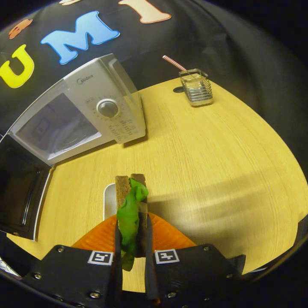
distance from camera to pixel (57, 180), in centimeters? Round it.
39 centimeters
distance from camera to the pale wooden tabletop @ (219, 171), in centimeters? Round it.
25 centimeters
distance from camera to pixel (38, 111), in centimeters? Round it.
24 centimeters
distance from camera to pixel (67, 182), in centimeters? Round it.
36 centimeters
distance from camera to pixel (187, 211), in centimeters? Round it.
22 centimeters
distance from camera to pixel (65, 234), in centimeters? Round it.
24 centimeters
